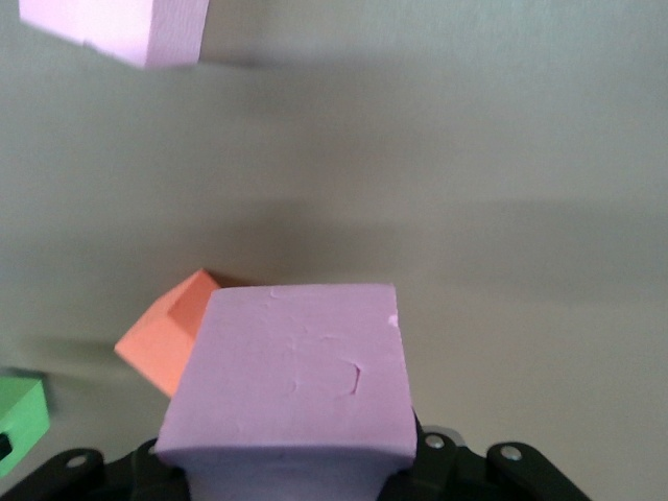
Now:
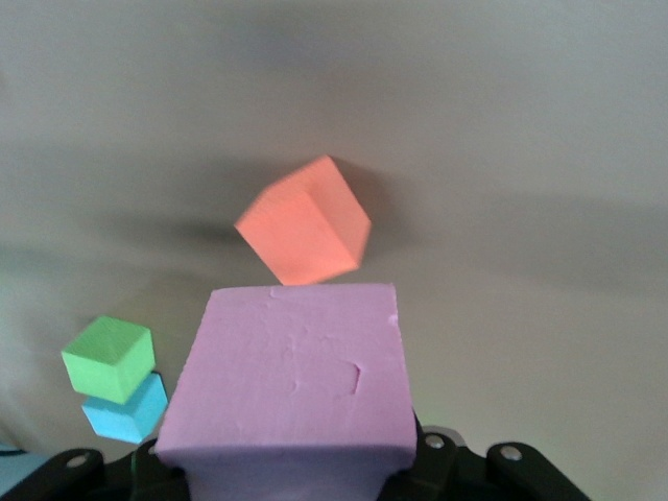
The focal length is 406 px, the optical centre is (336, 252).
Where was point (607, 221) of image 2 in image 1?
[455, 306]
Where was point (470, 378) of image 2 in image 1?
hidden
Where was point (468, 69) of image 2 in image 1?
[302, 194]
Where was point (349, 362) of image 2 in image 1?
moved
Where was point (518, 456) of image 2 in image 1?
on the gripper
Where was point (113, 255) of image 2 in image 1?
[27, 369]
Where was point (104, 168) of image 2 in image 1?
[8, 293]
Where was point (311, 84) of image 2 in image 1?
[177, 213]
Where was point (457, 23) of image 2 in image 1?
[284, 160]
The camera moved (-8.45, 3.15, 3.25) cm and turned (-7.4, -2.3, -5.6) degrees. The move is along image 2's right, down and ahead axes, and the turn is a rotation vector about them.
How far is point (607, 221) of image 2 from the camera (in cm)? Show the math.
Same point in image 1: (455, 306)
Lens distortion: small
Without the rotation = (455, 306) rotated by (7.4, 2.3, 5.6) degrees = (468, 266)
Shift in x = 468 - 607 = -139 px
Pixels from centre = 468 - 336 = 132 px
Depth = (focal length * move right - pixels from centre * move ahead) / shift = (406 * (-8.45) - 132 * 3.25) / (-139) = (-3430.7 - 429) / (-139) = -3859.7 / (-139) = 27.8 cm
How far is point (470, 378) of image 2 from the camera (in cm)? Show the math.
Same point in image 1: hidden, so can't triangulate
Estimated depth ≈ 38.3 cm
